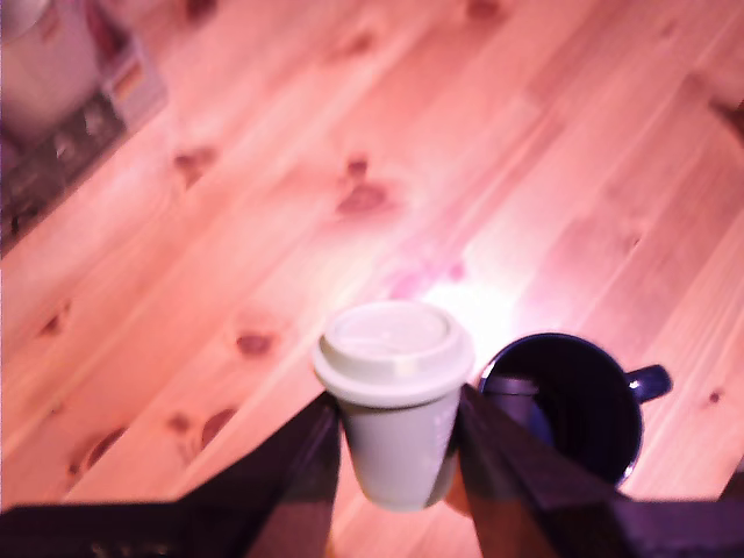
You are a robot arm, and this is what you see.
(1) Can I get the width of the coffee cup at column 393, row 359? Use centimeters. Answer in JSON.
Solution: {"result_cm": 3.0}
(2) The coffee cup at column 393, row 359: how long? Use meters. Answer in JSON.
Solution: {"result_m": 0.048}
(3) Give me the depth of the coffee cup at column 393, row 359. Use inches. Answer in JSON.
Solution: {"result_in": 4.0}
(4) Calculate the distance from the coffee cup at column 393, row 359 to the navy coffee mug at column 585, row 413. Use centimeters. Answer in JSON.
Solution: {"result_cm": 24.3}
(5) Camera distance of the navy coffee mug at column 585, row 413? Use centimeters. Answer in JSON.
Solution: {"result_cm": 30.4}
